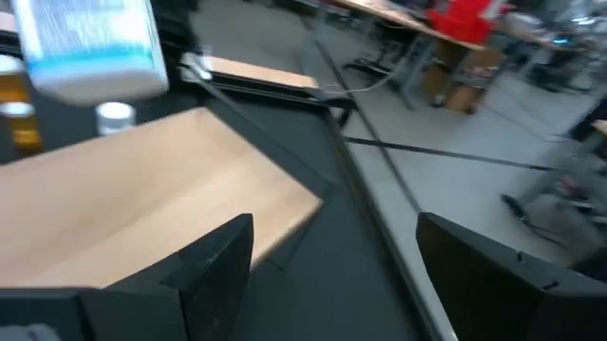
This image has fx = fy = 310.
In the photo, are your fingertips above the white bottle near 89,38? No.
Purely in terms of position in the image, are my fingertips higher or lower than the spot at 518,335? In the image, the fingertips appear higher than the spot at 518,335.
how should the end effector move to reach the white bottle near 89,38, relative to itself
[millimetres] It needs 99 millimeters to the left, 63 millimeters up and 39 millimeters forward.
